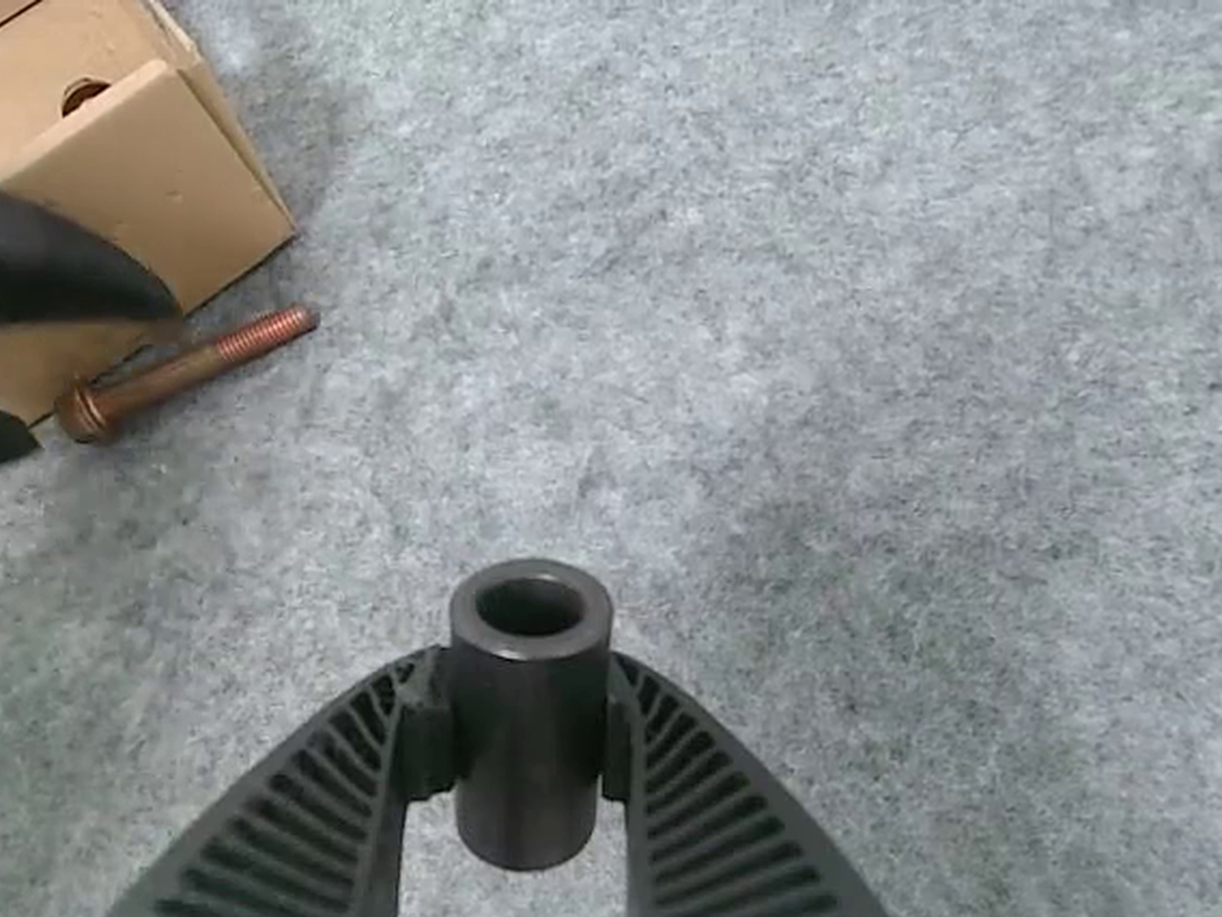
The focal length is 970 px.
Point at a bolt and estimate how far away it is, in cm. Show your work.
Position in the image: (91, 414)
Edge pixels: (61, 423), (298, 337)
Size in the image = √((298 - 61)² + (423 - 337)²) = 252 px
Real size ≈ 7.0 cm
Depth = focal length · real size / size in the image = 970 · 7.0 / 252 = 26.9 cm
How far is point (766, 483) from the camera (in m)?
0.238
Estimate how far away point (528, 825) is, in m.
0.127
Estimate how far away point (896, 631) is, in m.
0.218
